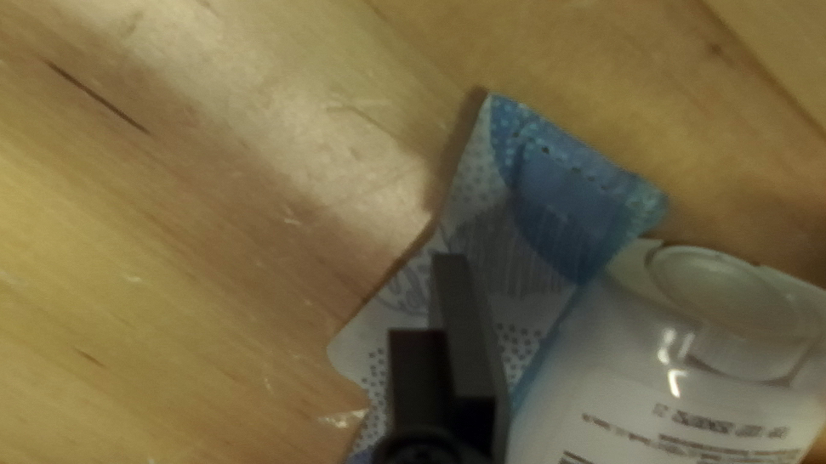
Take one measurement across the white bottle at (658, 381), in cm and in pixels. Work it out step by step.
Real size ≈ 5.2 cm
Edges: (557, 330), (803, 456)
Size in the image = √((803 − 557)² + (456 − 330)²) = 276 px
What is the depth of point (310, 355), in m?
0.19
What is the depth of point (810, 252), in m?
0.17
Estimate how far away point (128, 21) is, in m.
0.15
